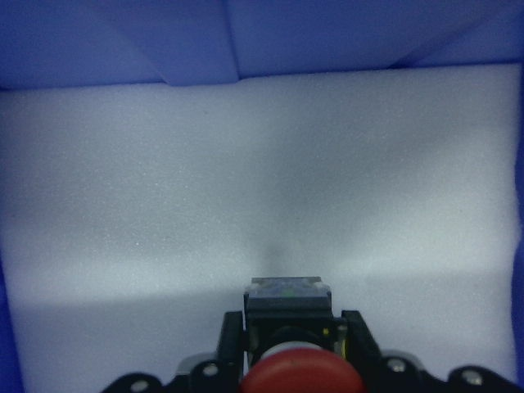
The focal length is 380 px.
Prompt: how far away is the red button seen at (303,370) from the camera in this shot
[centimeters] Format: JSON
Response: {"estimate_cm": 10.7}

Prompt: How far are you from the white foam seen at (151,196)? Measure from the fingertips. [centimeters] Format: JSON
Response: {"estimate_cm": 9.3}

